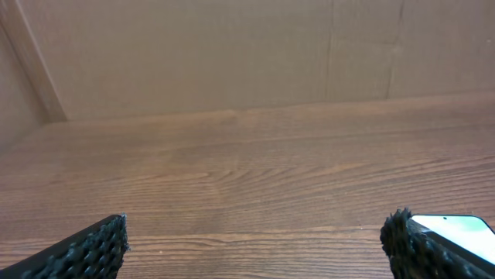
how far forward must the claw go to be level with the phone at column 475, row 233 Approx. 12.0 cm.
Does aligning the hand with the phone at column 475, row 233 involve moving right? Yes.
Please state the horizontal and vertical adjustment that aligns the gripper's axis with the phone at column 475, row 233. 23.8 cm right, then 13.0 cm down.
